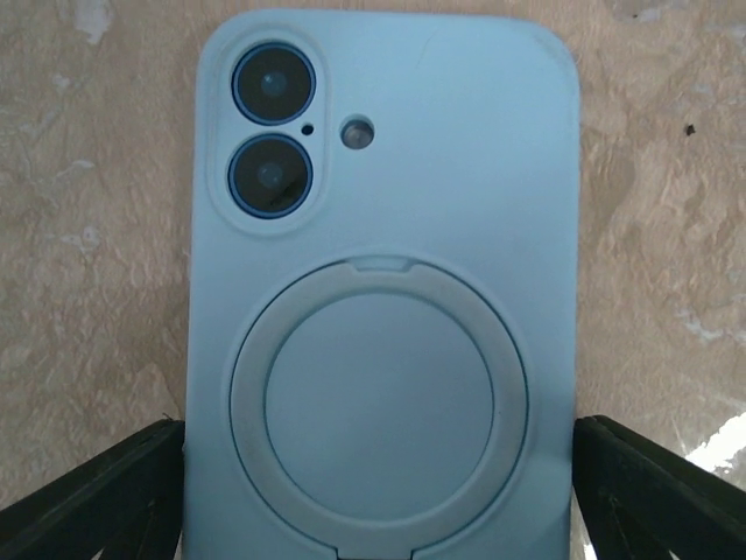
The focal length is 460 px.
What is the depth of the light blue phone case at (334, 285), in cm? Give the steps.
Real size ~ 7.4 cm
Edges: (192, 283), (576, 290)
Size in pixels = sqrt((576 - 192)**2 + (290 - 283)**2) = 384 px
Depth = focal length * real size / size in pixels = 460 * 7.4 / 384 = 8.9 cm
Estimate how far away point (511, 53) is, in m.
0.087
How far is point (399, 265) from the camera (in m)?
0.086
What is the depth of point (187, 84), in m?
0.100
